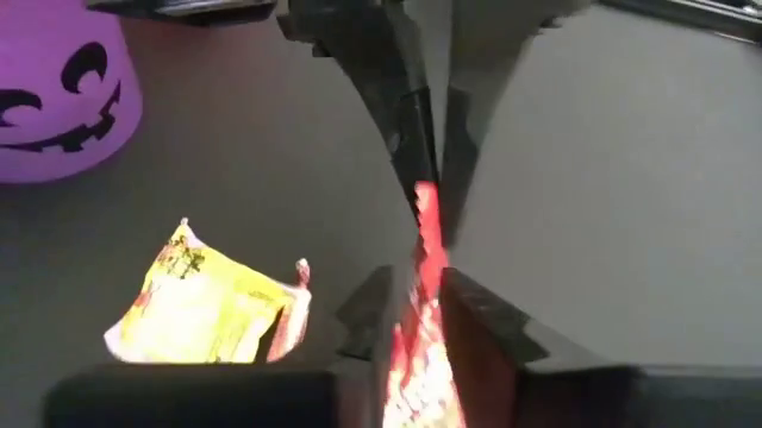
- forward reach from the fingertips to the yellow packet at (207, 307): 0.069 m
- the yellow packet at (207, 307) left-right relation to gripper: left
